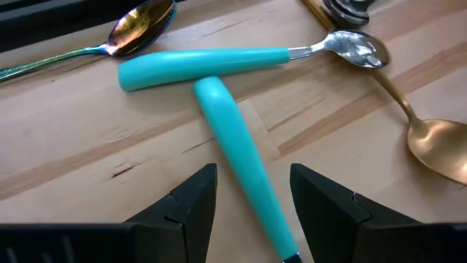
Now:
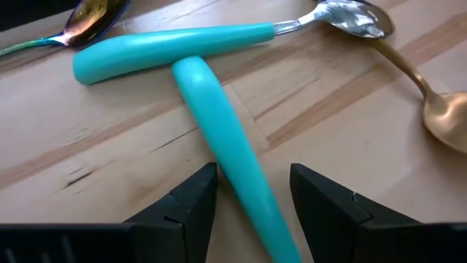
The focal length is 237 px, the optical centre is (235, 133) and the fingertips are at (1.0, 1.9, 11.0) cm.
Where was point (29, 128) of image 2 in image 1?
[80, 125]
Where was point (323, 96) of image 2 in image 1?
[326, 115]
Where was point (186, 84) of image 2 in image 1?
[204, 99]
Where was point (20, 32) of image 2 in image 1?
[68, 39]
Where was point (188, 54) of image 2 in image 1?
[212, 72]
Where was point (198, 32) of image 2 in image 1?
[223, 53]
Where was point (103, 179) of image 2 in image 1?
[143, 173]
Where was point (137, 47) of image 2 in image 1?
[169, 64]
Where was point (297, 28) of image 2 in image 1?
[308, 55]
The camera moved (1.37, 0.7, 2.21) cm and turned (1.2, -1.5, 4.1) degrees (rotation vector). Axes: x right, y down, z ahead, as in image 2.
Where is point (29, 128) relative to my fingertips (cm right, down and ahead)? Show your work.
In image 1: (80, 125)
Lens distortion: small
With the camera's turn undone = (80, 125) rotated by (-1.2, 1.5, -4.1) degrees = (89, 141)
Parallax in x = 89 - 29 = 60 px
Pixels from centre = 89 - 235 = -146 px
Depth = (focal length * move right - pixels from centre * move ahead) / parallax = (237 * 1.37 - (-146) * 2.21) / 60 = (324.69 - (-322.66)) / 60 = 647.35 / 60 = 10.8 cm
Right of the camera = (x - centre x) * depth / focal length = (29 - 235) * 10.8 / 237 = -9.4 cm
Down from the camera = (y - centre y) * depth / focal length = (128 - 133) * 10.8 / 237 = -0.2 cm
From the fingertips = (right, down, depth) - fingertips = (-9.4, -0.2, 10.8) - (1.0, 1.9, 11.0) = (-10.4, -2.1, -0.2) cm
Would closing now pinch that exact spot? no
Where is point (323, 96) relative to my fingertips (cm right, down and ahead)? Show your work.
In image 1: (326, 115)
Lens distortion: small
With the camera's turn undone = (326, 115) rotated by (-1.2, 1.5, -4.1) degrees = (332, 113)
Parallax in y = 113 - 96 = 17 px
Pixels from centre = 113 - 133 = -20 px
Depth = (focal length * move down - pixels from centre * move ahead) / parallax = (237 * 0.7 - (-20) * 2.21) / 17 = (165.9 - (-44.2)) / 17 = 210.1 / 17 = 12.4 cm
Right of the camera = (x - centre x) * depth / focal length = (323 - 235) * 12.4 / 237 = 4.6 cm
Down from the camera = (y - centre y) * depth / focal length = (96 - 133) * 12.4 / 237 = -1.9 cm
From the fingertips = (right, down, depth) - fingertips = (4.6, -1.9, 12.4) - (1.0, 1.9, 11.0) = (3.6, -3.8, 1.4) cm
Would closing now pinch that exact spot? no
